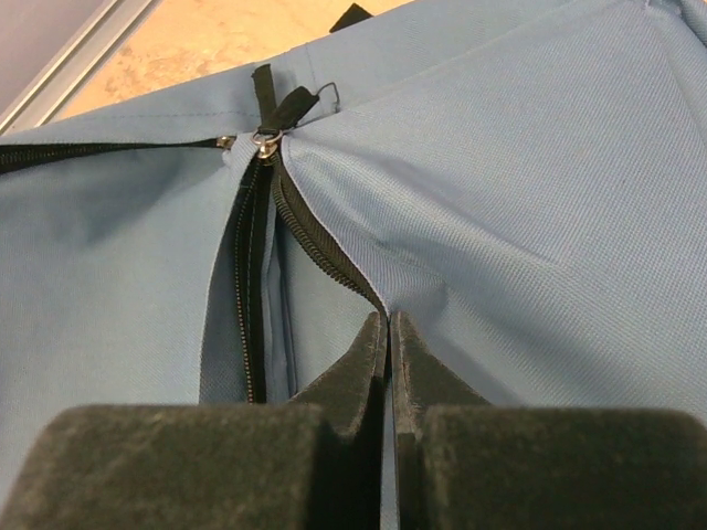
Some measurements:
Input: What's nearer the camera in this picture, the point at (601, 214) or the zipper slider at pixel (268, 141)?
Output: Should be the point at (601, 214).
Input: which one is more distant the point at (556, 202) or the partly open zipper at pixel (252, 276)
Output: The partly open zipper at pixel (252, 276) lies farther out.
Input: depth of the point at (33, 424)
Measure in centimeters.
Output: It's 22.1 centimeters away.
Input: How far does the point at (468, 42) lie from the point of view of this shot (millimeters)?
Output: 228 millimeters.
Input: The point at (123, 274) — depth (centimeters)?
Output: Maybe 24.0 centimeters.
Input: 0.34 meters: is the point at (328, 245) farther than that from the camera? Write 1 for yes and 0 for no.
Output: 0
